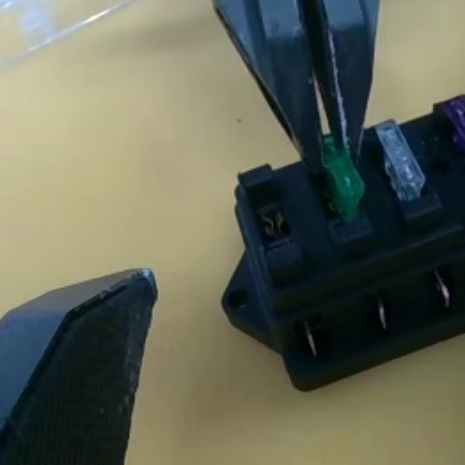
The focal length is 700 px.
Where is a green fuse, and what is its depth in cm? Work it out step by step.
Position in the image: (343, 187)
Opposite edges: (334, 137), (354, 220)
Span in the image = √((354 - 334)² + (220 - 137)²) = 85 px
Actual span ≈ 1.9 cm
Distance = focal length × actual span / span in the image = 700 × 1.9 / 85 = 15.6 cm
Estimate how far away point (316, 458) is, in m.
0.149
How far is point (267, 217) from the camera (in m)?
0.155
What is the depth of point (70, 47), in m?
0.256
